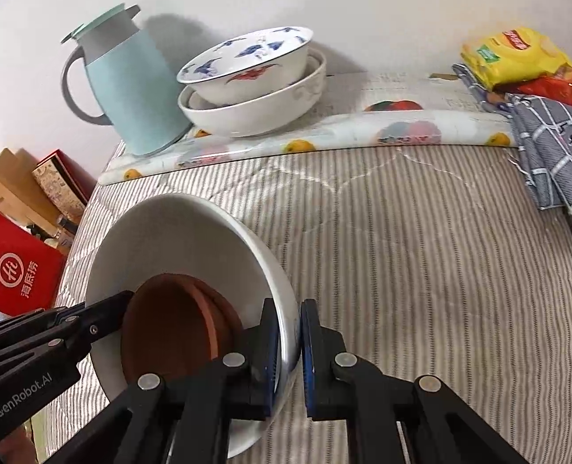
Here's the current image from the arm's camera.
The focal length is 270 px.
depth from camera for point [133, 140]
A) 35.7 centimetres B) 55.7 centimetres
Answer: A
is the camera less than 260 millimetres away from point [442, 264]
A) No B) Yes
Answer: B
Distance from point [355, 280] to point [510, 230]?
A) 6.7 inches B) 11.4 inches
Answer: A
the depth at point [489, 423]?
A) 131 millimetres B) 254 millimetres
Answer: A
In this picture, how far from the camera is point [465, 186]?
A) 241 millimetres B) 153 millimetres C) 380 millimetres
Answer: A
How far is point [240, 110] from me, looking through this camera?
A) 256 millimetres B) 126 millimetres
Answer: A
